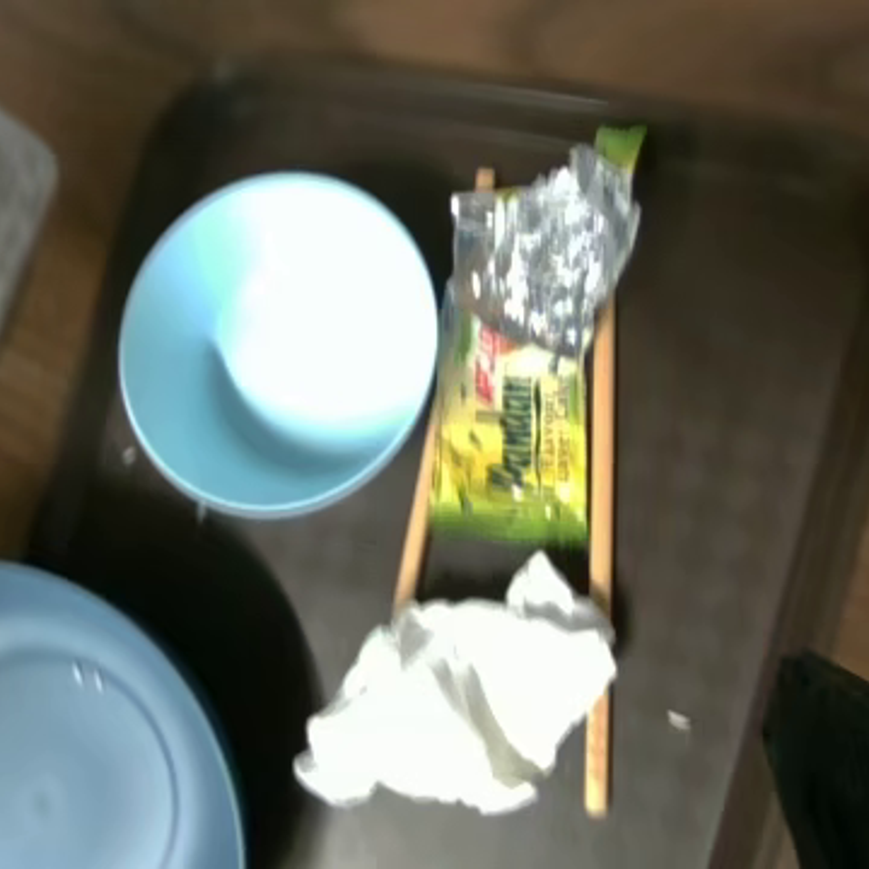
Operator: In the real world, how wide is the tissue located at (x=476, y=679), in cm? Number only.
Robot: 7.4
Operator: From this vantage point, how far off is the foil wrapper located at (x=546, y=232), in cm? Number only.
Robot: 27.1
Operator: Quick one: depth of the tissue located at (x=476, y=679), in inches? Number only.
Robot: 10.5
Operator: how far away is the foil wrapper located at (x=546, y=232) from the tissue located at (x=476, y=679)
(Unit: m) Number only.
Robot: 0.155
